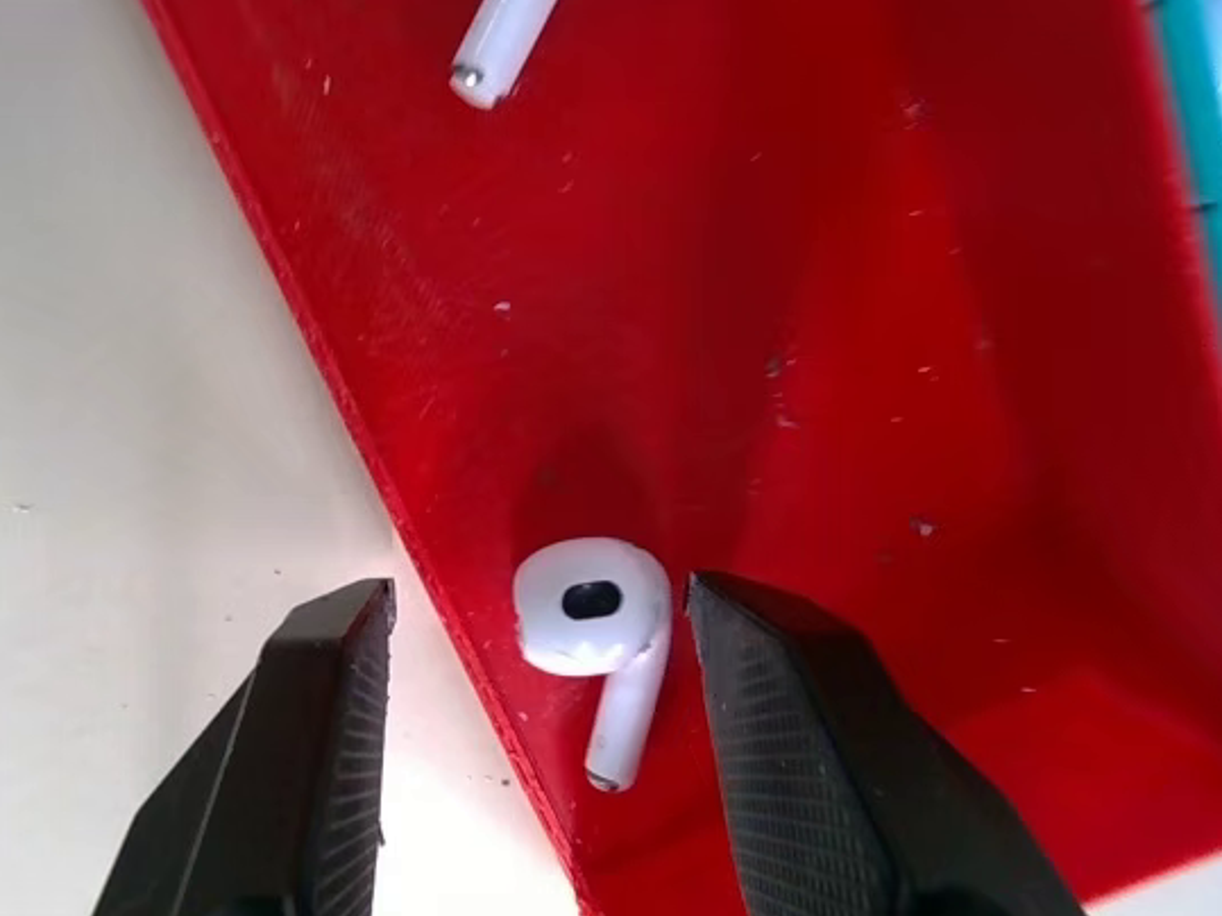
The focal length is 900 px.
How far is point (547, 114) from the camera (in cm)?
10.1
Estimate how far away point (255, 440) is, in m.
0.114
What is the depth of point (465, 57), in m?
0.092
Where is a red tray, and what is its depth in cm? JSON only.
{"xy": [964, 327], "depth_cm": 10.9}
